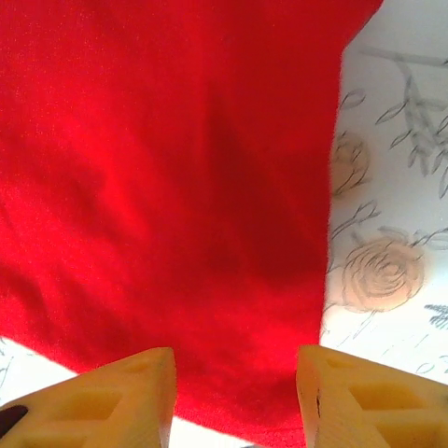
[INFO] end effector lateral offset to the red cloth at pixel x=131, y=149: 1.3 inches to the left
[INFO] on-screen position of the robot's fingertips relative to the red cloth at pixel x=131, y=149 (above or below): below
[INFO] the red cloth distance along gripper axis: 1.7 inches
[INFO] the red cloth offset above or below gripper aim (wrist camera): 1.8 inches up
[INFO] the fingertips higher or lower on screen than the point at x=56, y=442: higher
